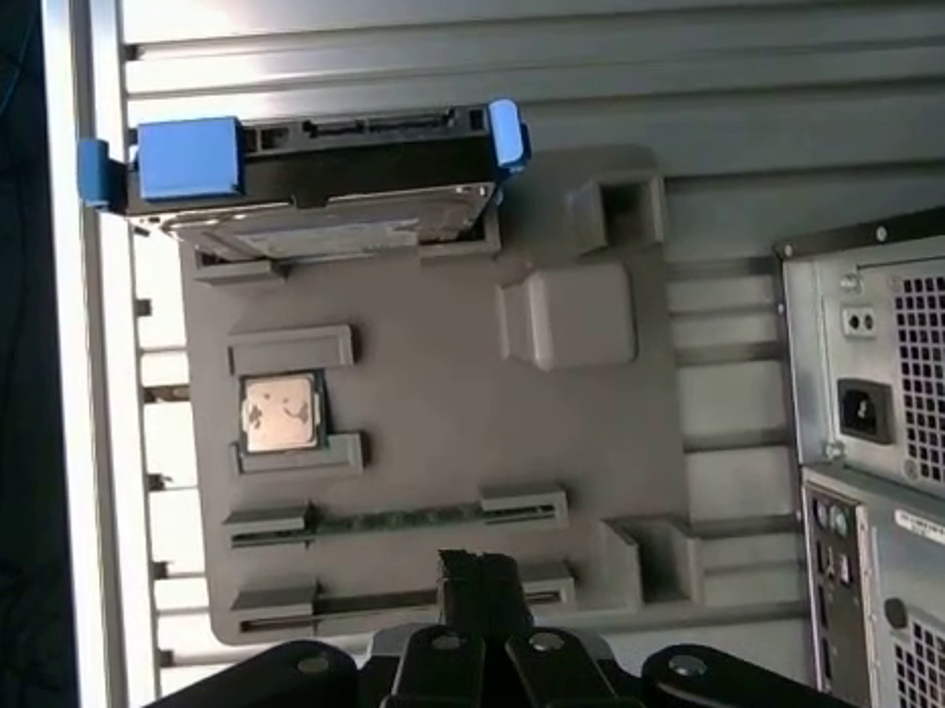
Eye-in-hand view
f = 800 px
Q: Width of the processor chip at pixel (x=282, y=404) please. I need it in centimeters.
A: 3.3
